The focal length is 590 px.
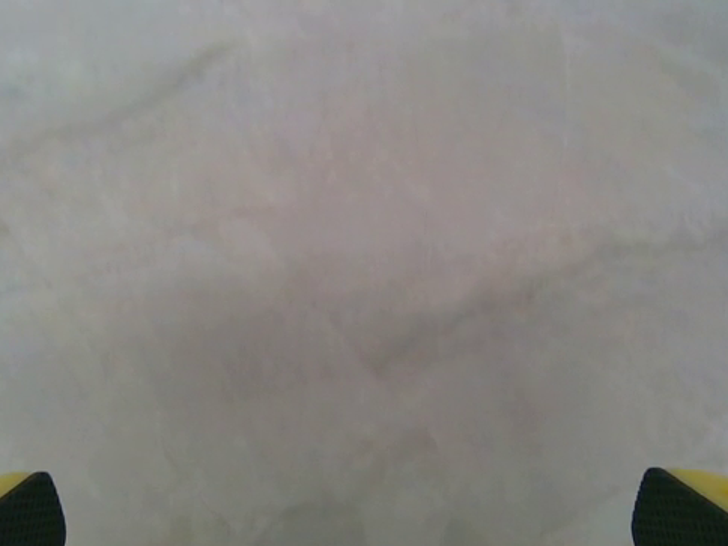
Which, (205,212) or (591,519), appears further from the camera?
(205,212)

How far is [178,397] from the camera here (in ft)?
0.510

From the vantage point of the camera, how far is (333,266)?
0.176 m

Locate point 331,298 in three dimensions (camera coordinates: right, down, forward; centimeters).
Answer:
(-1.0, 0.7, 17.2)

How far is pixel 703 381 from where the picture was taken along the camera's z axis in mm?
172

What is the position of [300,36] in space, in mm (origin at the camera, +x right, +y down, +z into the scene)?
(-23, -85, 213)

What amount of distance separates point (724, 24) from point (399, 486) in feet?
0.714

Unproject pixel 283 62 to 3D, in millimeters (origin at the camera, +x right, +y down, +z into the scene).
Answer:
(-28, -74, 207)

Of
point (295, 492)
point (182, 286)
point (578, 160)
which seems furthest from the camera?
point (578, 160)

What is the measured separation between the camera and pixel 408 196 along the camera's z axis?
0.621ft

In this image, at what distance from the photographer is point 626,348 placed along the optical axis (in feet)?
0.573

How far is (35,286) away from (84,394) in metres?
0.037

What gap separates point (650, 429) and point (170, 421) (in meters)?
0.130

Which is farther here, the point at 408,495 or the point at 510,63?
the point at 510,63

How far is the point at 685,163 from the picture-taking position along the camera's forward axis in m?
0.206

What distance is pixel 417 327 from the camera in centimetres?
17.1

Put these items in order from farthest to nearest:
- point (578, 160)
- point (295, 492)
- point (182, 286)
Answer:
point (578, 160) → point (182, 286) → point (295, 492)

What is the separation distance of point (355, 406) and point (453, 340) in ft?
0.112

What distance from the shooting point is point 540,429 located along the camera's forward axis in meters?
0.162

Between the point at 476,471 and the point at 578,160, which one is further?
the point at 578,160

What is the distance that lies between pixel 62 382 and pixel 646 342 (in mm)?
165

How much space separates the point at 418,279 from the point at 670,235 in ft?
0.277

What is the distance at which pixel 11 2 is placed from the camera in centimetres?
20.6
